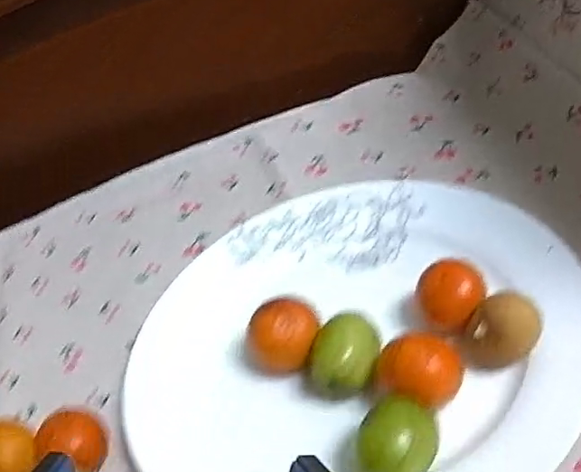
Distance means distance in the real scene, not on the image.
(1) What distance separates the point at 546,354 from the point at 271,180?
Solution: About 20.8 cm
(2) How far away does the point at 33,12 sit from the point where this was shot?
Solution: About 41.4 cm
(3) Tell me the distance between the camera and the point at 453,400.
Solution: About 23.9 cm
